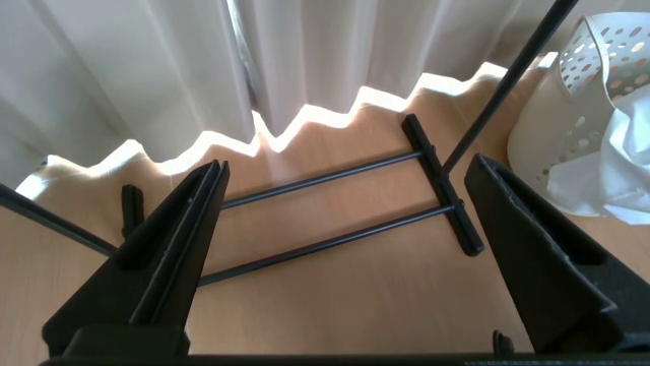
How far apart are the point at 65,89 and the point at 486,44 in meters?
0.979

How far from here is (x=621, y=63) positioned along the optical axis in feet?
2.593

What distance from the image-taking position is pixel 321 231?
0.798 meters

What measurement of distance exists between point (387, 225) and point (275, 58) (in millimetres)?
450

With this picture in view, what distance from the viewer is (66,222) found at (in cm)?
53.3

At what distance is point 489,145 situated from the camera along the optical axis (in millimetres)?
921

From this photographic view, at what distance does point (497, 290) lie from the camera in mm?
738

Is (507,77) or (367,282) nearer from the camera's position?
(507,77)

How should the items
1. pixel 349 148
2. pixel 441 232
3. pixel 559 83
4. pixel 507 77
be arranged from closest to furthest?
1. pixel 507 77
2. pixel 559 83
3. pixel 441 232
4. pixel 349 148

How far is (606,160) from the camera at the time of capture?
554 mm

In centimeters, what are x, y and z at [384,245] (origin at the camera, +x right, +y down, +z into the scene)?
(14.5, 14.8, 78.4)

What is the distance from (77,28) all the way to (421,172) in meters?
0.766

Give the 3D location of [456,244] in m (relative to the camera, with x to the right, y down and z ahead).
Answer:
(0.317, 0.146, 0.786)

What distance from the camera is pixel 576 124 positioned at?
24.71 inches

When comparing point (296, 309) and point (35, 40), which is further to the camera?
point (296, 309)

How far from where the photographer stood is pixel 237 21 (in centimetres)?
59.7

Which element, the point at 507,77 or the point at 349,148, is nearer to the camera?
the point at 507,77

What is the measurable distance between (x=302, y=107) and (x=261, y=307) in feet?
1.701

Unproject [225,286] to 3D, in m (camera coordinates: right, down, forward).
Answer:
(-0.215, 0.229, 0.736)

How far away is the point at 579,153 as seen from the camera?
0.658 metres

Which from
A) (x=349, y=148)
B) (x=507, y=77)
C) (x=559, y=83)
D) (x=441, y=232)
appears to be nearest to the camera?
(x=507, y=77)

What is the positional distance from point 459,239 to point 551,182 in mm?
242

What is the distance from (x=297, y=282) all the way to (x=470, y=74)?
76.5 cm
